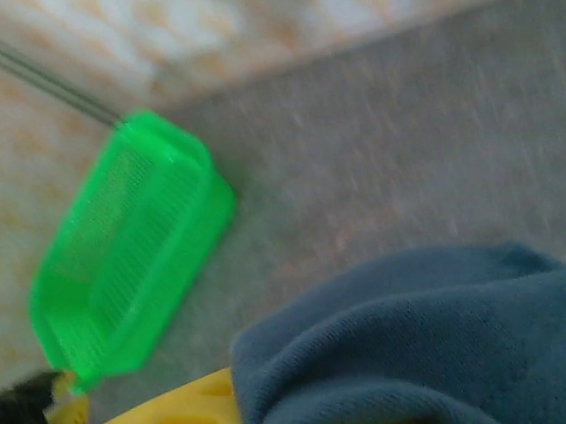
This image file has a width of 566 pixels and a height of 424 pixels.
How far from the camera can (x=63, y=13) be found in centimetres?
66.2

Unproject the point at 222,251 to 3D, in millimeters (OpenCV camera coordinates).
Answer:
(-85, 55, 634)

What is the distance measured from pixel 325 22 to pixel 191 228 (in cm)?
33.4

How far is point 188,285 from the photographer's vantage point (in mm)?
634

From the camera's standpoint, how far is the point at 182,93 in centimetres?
80.8

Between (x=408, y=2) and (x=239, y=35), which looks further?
(x=239, y=35)

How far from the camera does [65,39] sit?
71.8 centimetres

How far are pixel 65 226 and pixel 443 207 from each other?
1.930ft

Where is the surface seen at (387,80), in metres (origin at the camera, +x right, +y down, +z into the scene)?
(0.127, -0.161, 0.568)

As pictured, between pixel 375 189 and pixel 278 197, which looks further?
pixel 278 197

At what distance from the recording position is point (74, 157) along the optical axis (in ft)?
2.790

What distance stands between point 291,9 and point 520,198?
0.378 metres

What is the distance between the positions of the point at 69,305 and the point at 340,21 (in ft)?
1.984

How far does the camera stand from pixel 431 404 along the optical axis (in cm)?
6.8

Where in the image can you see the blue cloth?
(444,336)

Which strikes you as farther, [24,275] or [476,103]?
[24,275]

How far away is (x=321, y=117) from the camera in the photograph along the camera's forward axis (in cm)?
61.0

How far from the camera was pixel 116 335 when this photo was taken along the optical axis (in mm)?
580
